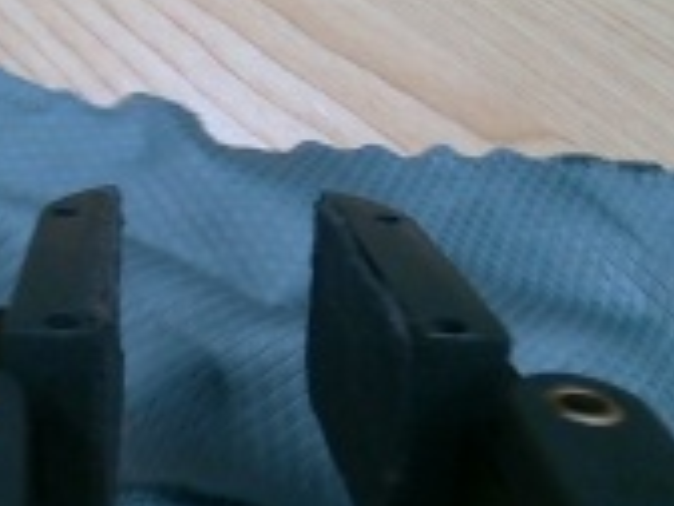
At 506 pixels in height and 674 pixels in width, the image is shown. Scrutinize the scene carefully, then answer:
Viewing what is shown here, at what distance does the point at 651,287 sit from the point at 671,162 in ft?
0.12

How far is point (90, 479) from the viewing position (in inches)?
2.76

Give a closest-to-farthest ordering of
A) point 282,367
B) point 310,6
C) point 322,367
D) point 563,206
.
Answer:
point 322,367 → point 282,367 → point 563,206 → point 310,6

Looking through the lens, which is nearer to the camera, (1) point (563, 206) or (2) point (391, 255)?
(2) point (391, 255)

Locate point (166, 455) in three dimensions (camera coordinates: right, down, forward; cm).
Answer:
(-2.6, 3.1, 13.3)

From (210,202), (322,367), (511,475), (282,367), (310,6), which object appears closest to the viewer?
(511,475)

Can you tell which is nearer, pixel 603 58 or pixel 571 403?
pixel 571 403

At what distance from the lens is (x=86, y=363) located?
7.0 cm

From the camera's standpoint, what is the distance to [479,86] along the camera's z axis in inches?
8.09

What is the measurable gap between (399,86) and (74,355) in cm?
14.3

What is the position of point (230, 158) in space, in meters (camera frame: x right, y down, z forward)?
(-0.022, -0.019, 0.176)

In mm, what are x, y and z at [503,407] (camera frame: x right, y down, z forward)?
(13, 12, 74)

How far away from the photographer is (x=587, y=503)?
2.47 inches

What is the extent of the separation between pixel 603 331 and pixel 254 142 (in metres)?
0.08

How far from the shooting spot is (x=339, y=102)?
0.641 feet

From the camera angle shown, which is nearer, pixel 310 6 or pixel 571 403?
pixel 571 403

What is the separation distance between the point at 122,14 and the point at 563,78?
10.1cm

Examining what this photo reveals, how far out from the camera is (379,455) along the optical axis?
7.8 centimetres

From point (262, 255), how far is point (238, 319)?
24 millimetres

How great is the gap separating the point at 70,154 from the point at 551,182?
0.323 feet

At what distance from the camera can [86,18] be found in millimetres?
194

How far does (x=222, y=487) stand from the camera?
13.5 centimetres

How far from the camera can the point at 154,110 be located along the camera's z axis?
179mm
